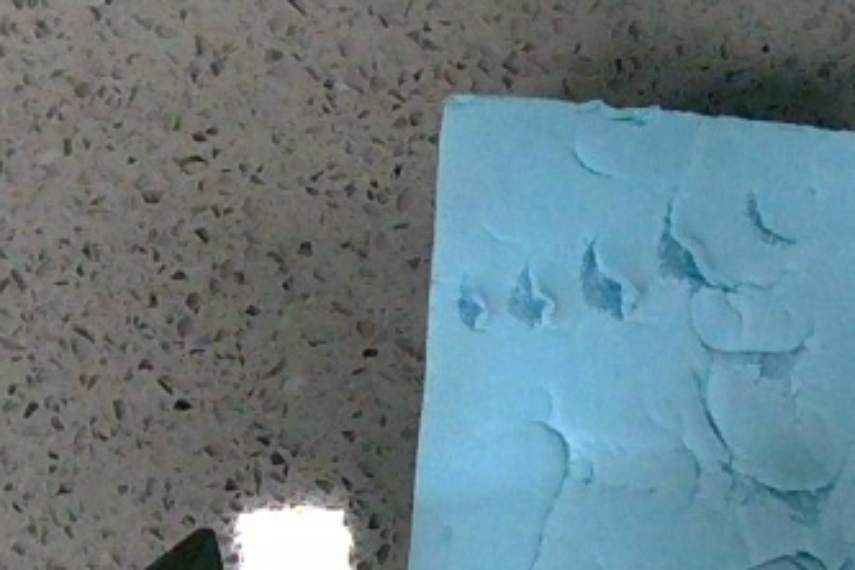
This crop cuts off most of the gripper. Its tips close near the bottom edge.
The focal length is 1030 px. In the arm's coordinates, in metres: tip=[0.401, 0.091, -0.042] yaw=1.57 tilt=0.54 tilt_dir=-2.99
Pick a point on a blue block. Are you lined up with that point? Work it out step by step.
Blue block: pixel (722, 340)
Where the gripper would land: (623, 557)
Error right in the picture ≈ 0.009 m
Error up in the picture ≈ 0.022 m
Picture right, in the arm's axes = (cos(yaw), sin(yaw)) = (cos(1.57), sin(1.57)) = (0.001, 1.000)
Picture up, in the arm's axes = (-sin(yaw), cos(yaw)) = (-1.000, 0.001)
Move = error right * picture right + error up * picture up = 0.009 * (0.001, 1.000) + 0.022 * (-1.000, 0.001) = (-0.022, 0.009) m
Goal = tip + move = (0.401, 0.091) + (-0.022, 0.009) = (0.379, 0.100) m
Distance to move = sqrt((-0.022)^2 + 0.009^2) = 0.024 m
Lined up (within 0.02 m)? 0.024 >= 0.02, so no
